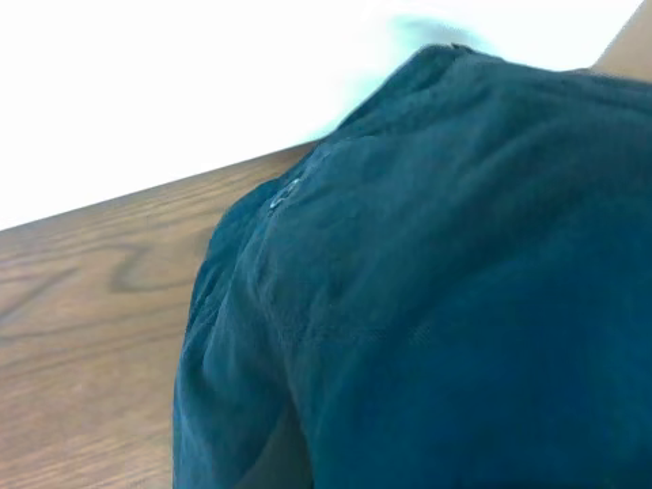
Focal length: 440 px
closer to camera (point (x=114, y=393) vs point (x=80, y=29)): point (x=80, y=29)
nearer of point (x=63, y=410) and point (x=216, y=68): point (x=216, y=68)
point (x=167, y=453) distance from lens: 15.4 inches
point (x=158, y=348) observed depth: 16.5 inches
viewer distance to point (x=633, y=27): 17.1 inches
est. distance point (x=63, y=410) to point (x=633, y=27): 26.3 inches
